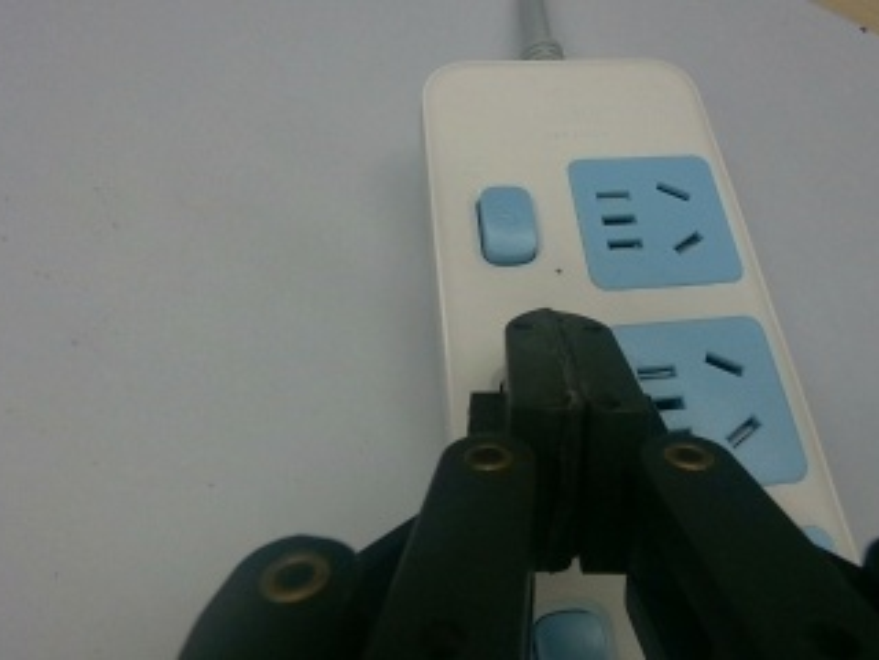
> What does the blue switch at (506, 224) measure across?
about 1.2 centimetres
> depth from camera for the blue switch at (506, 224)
about 12.5 centimetres
